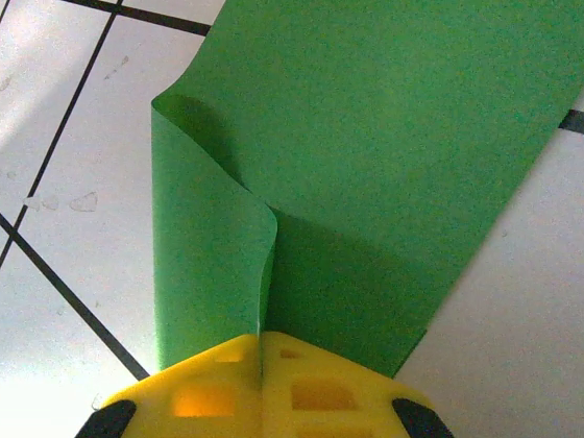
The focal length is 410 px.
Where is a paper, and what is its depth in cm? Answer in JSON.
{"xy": [376, 106], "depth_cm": 9.6}
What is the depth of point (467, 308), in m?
0.08
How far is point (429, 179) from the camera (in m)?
0.09
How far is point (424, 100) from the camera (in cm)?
9.0
